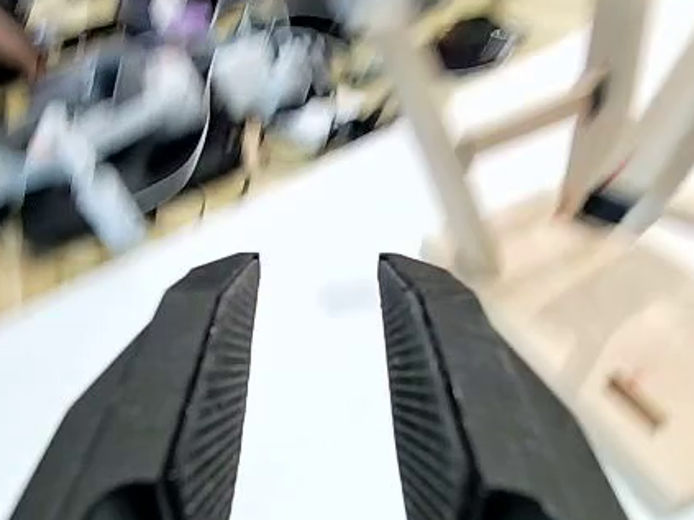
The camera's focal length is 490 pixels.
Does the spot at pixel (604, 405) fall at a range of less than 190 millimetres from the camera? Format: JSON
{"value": false}
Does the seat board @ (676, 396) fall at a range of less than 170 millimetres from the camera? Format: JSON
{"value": false}
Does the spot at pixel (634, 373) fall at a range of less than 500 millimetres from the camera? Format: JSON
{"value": true}
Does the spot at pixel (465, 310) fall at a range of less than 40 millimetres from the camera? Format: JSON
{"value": false}
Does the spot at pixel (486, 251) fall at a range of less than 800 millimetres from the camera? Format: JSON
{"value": true}
